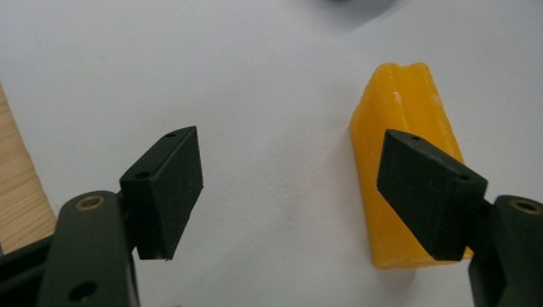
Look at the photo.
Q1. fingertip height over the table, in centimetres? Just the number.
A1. 8.7

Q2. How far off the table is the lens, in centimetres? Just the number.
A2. 18.0

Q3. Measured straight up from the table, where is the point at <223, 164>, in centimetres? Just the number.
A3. 0.0

